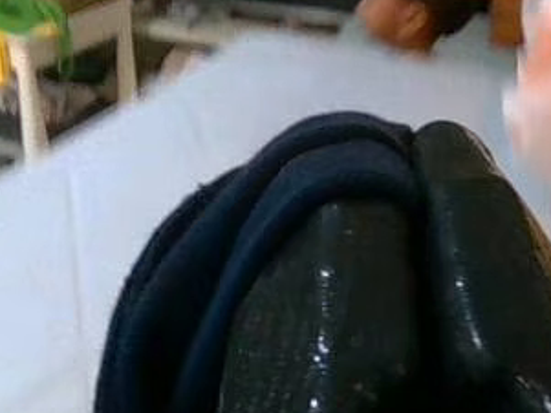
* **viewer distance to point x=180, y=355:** 0.078 meters.
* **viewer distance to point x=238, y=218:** 0.079 meters.
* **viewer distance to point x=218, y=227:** 0.079 meters.
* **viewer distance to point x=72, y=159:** 0.636 meters.
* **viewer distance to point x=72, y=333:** 0.436 meters.
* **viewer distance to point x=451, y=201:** 0.073 meters.
